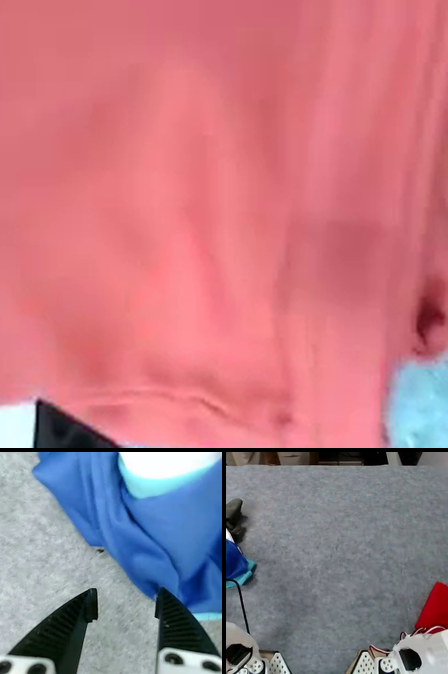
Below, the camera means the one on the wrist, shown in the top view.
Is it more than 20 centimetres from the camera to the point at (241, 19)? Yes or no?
No.
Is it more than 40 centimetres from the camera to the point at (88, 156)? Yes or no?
No.
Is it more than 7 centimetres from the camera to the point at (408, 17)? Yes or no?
Yes.
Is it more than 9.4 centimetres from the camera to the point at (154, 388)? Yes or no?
Yes.
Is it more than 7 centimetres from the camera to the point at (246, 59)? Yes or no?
Yes.
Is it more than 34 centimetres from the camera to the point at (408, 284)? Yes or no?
No.
